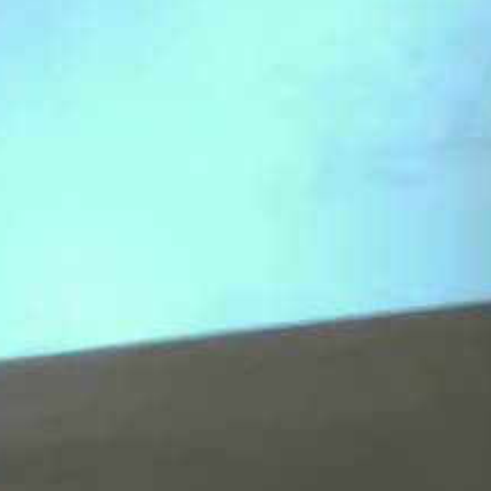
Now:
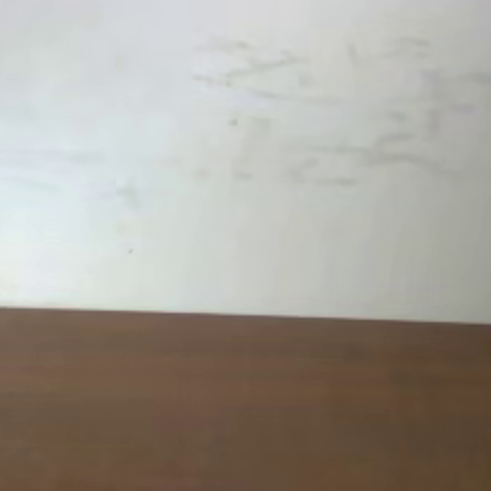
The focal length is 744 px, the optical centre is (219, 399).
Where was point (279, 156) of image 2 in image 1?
[364, 165]
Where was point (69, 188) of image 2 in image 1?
[173, 229]
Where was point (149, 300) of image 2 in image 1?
[261, 318]
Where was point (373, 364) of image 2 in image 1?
[485, 348]
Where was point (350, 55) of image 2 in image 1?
[419, 58]
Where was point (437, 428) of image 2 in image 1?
out of view
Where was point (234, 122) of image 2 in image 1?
[316, 141]
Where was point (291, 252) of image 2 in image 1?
[388, 251]
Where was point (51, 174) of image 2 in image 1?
[155, 220]
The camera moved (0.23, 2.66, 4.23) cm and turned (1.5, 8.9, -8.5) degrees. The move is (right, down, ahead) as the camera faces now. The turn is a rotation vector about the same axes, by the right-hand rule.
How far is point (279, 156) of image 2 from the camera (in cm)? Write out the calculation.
Match in image 1: (364, 165)
Lens distortion: small
Corrected for the turn = (364, 165) rotated by (-1.5, -8.9, 8.5) degrees = (277, 206)
Parallax in y = 206 - 156 = 50 px
Pixels from centre = 206 - 399 = -193 px
Depth = (focal length × move down - pixels from centre × move ahead) / parallax = (744 × 2.66 - (-193) × 4.23) / 50 = (1979.04 - (-816.39)) / 50 = 2795.43 / 50 = 55.9 cm
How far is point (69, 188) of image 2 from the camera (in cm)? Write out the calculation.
Match in image 1: (173, 229)
Lens distortion: small
Corrected for the turn = (173, 229) rotated by (-1.5, -8.9, 8.5) degrees = (81, 233)
Parallax in y = 233 - 188 = 45 px
Pixels from centre = 233 - 399 = -166 px
Depth = (focal length × move down - pixels from centre × move ahead) / parallax = (744 × 2.66 - (-166) × 4.23) / 45 = (1979.04 - (-702.18)) / 45 = 2681.22 / 45 = 59.6 cm
